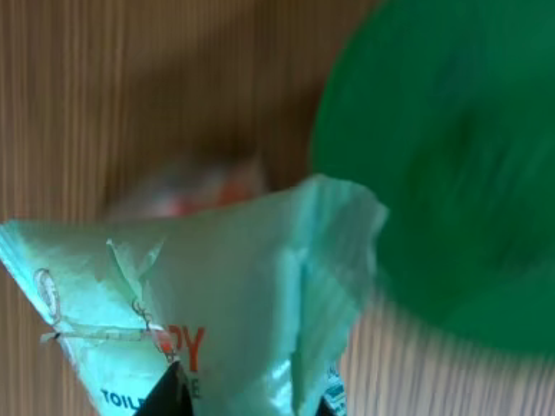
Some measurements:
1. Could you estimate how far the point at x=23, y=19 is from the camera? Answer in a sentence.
From where the picture was taken, the point at x=23, y=19 is about 17.7cm away.
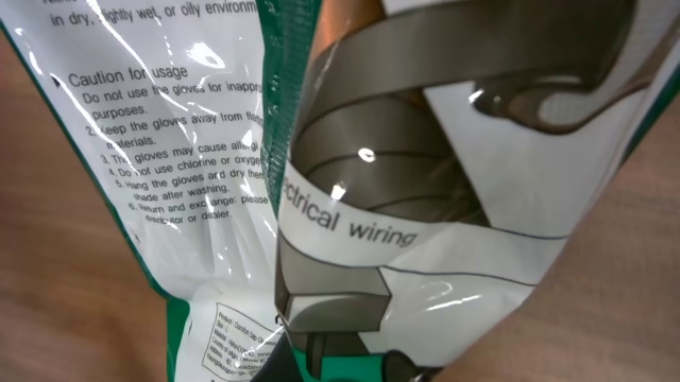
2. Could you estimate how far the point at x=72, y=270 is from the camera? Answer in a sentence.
From where the picture was taken, the point at x=72, y=270 is about 24.5cm away.
